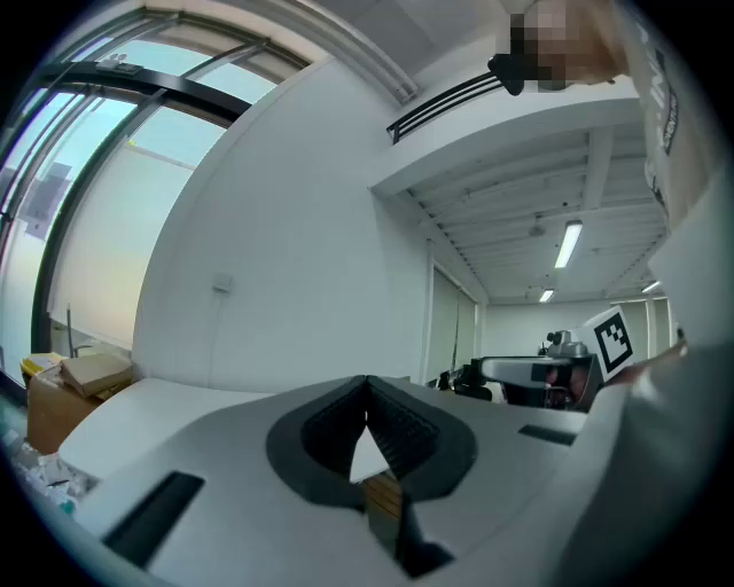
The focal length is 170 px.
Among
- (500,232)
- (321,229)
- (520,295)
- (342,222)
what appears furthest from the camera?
(520,295)

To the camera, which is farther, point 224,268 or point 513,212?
point 513,212

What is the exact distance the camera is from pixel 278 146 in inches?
32.88

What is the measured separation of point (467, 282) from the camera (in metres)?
3.106

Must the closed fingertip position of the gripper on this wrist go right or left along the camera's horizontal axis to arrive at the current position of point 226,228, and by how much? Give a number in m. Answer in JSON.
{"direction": "left", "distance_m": 0.686}

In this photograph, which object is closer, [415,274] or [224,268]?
[224,268]

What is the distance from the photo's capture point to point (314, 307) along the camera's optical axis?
3.239 feet

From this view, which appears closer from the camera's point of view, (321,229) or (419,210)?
(321,229)

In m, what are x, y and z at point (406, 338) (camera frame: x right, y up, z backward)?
(0.379, -0.429, -1.582)

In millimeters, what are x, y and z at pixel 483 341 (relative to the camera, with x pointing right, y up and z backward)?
(3050, -1244, -3936)

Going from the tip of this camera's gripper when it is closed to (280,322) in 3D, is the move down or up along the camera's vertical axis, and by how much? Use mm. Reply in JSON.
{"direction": "down", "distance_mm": 100}

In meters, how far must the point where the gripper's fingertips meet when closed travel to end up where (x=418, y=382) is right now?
1.889

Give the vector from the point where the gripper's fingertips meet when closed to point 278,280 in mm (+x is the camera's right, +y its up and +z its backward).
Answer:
(-472, 123, -741)

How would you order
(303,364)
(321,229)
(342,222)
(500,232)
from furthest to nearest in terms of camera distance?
(500,232) > (342,222) > (321,229) > (303,364)

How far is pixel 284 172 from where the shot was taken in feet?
2.881

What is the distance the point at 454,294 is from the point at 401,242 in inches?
76.60

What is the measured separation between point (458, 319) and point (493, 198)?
225.4 centimetres

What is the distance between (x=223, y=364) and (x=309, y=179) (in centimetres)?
117.5

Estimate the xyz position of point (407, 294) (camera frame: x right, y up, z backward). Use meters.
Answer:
(0.396, -0.005, -1.635)

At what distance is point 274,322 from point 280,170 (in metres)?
0.903

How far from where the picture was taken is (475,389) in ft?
4.160

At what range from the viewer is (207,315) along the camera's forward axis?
0.609 metres

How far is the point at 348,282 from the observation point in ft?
3.809

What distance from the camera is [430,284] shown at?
6.351ft

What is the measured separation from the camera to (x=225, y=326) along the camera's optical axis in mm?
663

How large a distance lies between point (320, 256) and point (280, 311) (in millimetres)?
407

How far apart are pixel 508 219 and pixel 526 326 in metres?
3.470
